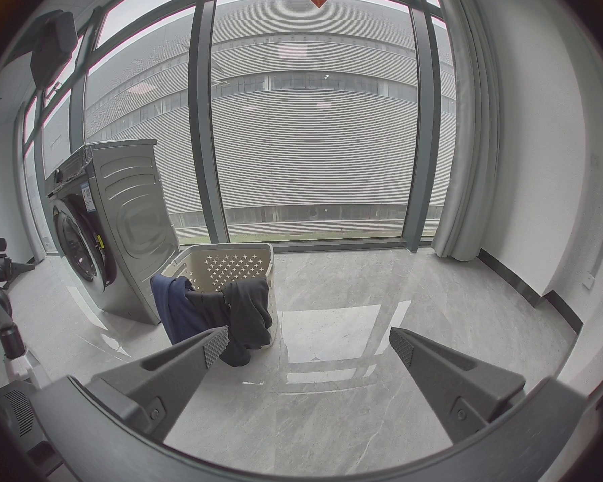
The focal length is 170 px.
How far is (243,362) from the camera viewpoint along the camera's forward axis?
0.522 meters

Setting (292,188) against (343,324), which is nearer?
(343,324)

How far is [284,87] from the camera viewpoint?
0.874m

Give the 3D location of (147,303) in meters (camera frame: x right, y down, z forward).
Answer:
(-0.707, 0.283, 0.615)

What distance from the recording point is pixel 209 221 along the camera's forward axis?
1094mm

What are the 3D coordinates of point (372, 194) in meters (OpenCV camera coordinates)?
(0.527, -0.343, 1.219)

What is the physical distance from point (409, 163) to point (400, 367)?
1.285 m

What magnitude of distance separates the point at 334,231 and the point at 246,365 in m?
1.063

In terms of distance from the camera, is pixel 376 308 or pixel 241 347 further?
pixel 376 308

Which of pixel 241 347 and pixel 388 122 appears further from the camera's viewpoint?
pixel 388 122

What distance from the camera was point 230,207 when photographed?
1224 millimetres

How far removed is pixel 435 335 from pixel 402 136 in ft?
4.082

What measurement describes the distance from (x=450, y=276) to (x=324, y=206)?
101.5 centimetres

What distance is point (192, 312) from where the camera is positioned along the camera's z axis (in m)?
0.465

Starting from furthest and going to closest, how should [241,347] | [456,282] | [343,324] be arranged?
[456,282] → [343,324] → [241,347]

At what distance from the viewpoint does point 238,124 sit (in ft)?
3.180

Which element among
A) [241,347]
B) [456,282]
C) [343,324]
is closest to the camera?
[241,347]

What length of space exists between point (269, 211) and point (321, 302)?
0.738m

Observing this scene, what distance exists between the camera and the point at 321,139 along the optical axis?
1.038 m

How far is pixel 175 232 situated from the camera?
0.864m

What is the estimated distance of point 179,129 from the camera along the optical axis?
0.923 metres

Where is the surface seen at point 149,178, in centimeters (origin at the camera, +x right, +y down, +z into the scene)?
(-72.1, -29.6, 64.3)

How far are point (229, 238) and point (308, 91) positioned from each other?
1189 mm
